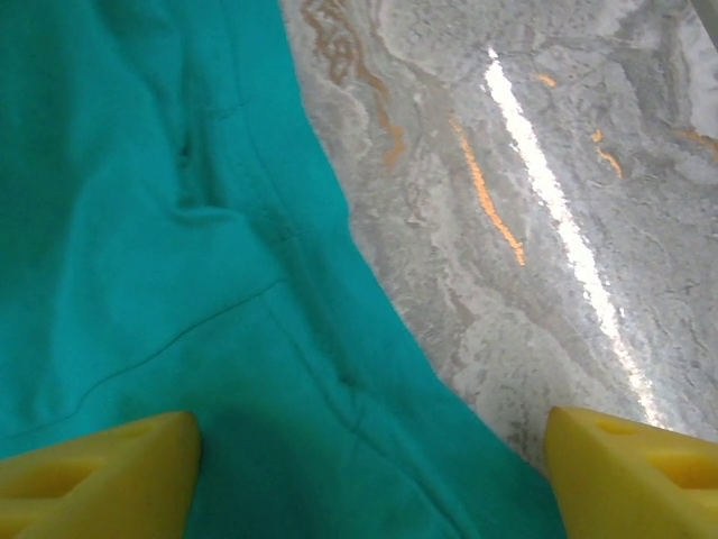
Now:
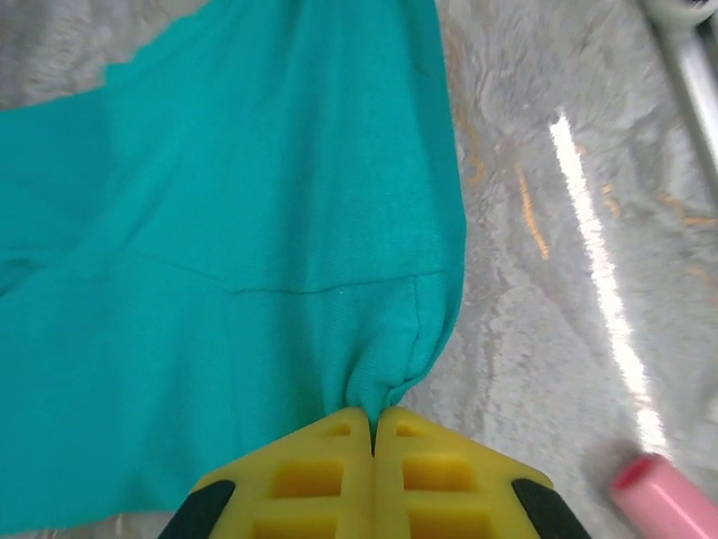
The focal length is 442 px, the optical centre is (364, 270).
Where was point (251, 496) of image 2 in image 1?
on the gripper
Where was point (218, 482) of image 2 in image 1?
on the gripper
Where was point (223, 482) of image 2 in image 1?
on the gripper
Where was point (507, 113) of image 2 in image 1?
[424, 40]
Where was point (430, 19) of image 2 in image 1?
out of view
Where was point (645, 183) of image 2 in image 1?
[654, 117]
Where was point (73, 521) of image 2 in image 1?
out of view
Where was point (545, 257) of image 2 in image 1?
[521, 261]
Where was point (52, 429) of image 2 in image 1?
out of view
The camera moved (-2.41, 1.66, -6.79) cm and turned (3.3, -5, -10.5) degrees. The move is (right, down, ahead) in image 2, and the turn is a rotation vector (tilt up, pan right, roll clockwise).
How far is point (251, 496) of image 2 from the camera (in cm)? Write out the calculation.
Match in image 1: it moves with the camera, so can't triangulate
Depth ≈ 6.0 cm
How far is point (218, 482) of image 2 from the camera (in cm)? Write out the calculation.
Match in image 1: it moves with the camera, so can't triangulate
Depth ≈ 6.3 cm
